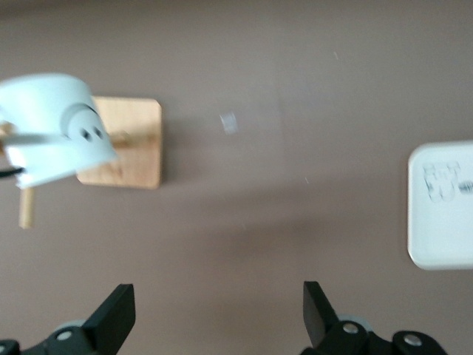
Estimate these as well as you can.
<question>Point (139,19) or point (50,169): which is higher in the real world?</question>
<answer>point (50,169)</answer>
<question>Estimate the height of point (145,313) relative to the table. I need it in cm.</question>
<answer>0.0 cm</answer>
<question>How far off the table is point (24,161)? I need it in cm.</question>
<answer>26.8 cm</answer>
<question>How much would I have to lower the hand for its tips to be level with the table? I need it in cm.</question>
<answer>37.0 cm</answer>
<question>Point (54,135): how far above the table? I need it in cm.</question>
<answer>26.2 cm</answer>
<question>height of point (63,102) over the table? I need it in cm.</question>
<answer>25.3 cm</answer>
